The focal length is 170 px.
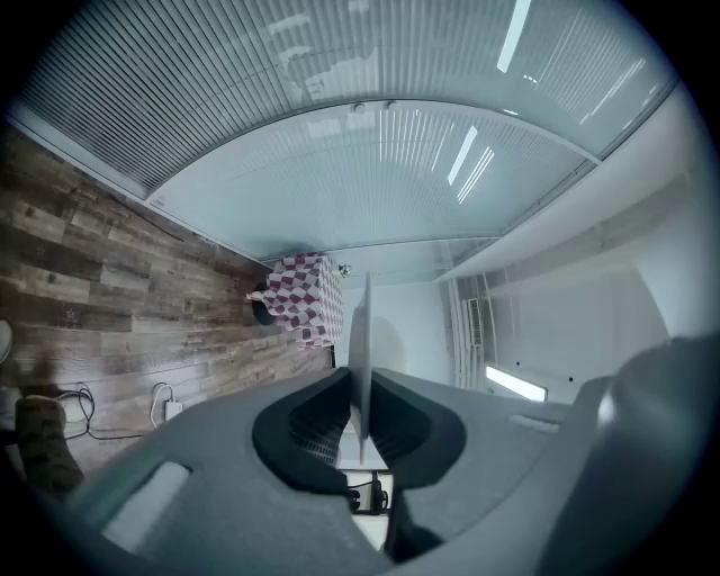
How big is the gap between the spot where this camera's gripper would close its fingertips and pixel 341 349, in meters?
3.849

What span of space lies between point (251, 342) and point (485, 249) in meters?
2.596

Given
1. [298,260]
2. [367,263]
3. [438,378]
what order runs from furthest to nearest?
[438,378]
[367,263]
[298,260]

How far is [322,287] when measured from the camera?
3.982 ft

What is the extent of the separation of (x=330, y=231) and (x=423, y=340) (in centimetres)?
341.8

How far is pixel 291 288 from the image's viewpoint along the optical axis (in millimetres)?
1130

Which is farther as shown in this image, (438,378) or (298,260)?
(438,378)

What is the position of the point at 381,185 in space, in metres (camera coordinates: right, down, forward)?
(0.114, -0.505, 0.754)

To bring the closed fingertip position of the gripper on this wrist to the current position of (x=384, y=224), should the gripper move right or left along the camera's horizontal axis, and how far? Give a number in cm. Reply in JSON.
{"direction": "right", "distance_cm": 17.1}

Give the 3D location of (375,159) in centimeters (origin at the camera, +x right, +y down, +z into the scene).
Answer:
(6.8, -53.0, 59.8)

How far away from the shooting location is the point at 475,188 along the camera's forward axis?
759 mm

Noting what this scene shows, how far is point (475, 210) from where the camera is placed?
980 millimetres

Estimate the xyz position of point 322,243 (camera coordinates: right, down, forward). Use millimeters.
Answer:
(-297, -361, 1340)

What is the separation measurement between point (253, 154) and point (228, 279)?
38.09 inches

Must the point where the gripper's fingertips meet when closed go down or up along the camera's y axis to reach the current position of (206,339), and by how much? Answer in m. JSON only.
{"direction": "down", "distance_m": 0.276}

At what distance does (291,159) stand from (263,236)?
70.0 cm

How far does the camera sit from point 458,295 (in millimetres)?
3272

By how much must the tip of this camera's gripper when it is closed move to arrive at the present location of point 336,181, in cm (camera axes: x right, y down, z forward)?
(-10.9, -54.7, 59.9)

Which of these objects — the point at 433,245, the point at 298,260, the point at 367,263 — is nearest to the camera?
the point at 298,260

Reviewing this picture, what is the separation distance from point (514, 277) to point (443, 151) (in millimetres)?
3083

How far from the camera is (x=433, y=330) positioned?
12.063 feet

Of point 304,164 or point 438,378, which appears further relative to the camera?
point 438,378

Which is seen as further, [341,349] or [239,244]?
[341,349]

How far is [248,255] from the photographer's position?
131.8 cm

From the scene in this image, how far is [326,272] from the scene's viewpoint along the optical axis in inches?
54.73

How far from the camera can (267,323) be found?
1490 mm

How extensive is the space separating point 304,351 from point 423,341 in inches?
104.63
